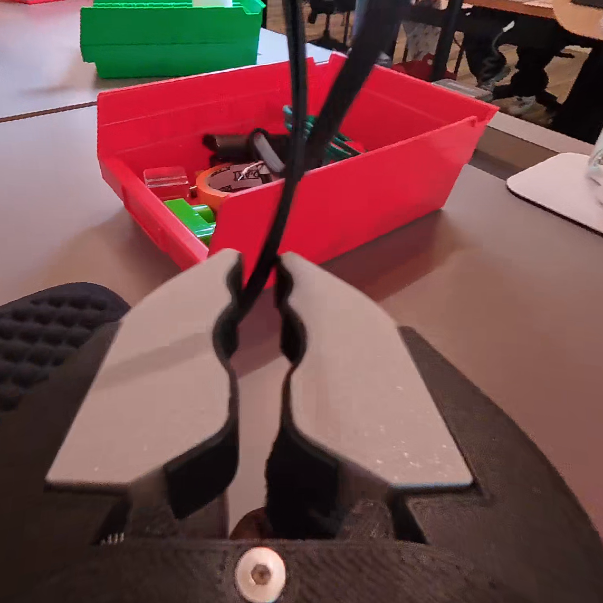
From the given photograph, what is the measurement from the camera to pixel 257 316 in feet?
1.039

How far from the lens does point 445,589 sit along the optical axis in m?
0.052

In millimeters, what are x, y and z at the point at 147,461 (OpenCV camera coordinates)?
(-24, 25, 65)

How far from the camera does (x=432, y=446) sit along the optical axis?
73 millimetres

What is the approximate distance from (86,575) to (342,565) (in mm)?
30

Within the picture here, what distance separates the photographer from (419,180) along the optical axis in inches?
14.57

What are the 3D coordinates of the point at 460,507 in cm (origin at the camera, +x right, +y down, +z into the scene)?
(2.2, 2.9, 6.5)

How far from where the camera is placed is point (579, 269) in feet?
1.295

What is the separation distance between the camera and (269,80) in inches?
17.56

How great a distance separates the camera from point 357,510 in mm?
63

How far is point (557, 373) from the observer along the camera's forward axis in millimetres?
306

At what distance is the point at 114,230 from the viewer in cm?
37.5

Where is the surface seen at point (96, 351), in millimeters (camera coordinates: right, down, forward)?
(-43, 10, 84)
